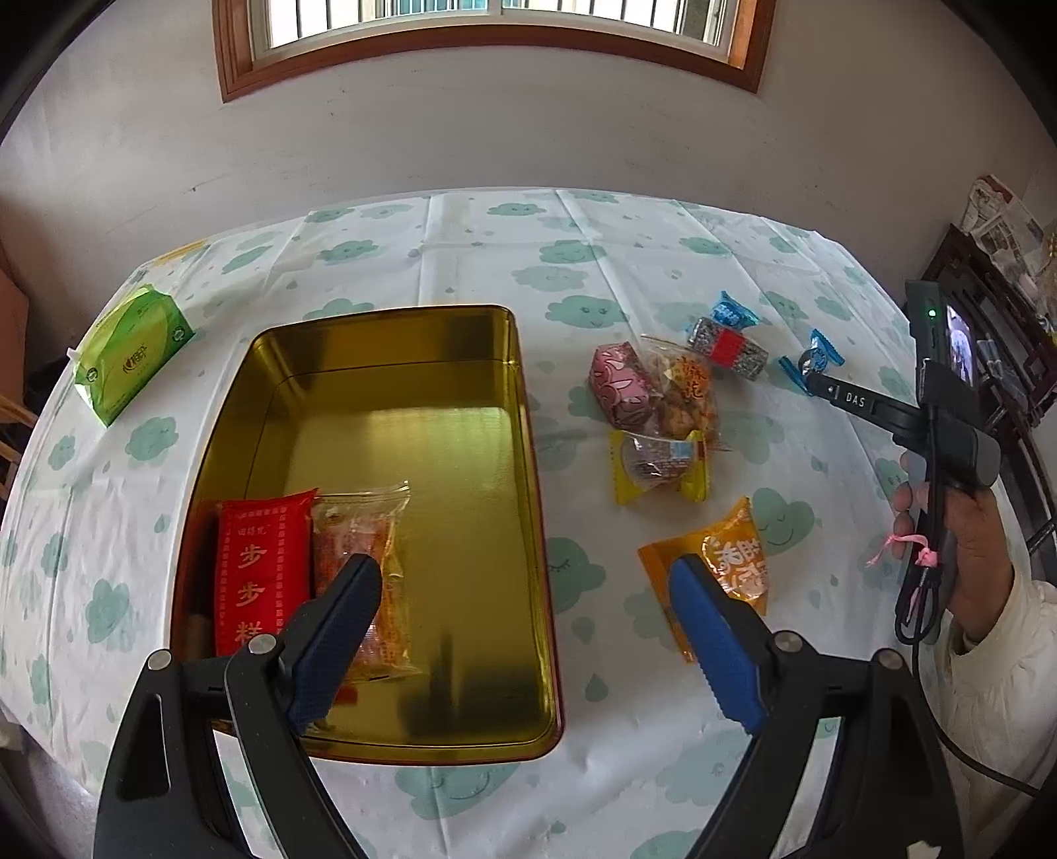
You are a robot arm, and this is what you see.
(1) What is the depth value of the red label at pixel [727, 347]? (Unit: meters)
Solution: 0.266
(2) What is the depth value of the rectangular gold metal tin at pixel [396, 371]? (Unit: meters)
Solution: 0.272
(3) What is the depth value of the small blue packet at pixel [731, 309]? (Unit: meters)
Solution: 0.290
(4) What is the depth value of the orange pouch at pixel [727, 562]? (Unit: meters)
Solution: 0.177
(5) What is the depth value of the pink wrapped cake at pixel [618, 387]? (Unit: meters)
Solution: 0.235
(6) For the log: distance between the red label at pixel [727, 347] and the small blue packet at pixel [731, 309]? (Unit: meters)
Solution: 0.053
